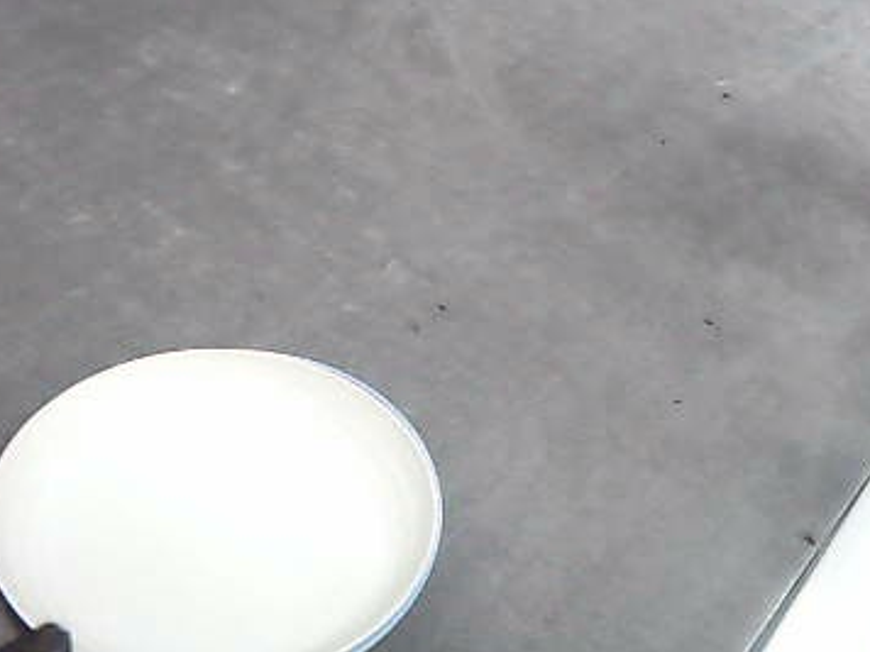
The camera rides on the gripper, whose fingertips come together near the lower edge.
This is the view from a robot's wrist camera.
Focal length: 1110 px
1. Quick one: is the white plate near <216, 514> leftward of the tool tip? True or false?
true
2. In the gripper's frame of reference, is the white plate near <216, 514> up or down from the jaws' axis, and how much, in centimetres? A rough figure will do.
down 18 centimetres
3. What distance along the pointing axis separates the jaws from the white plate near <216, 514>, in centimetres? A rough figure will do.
38 centimetres
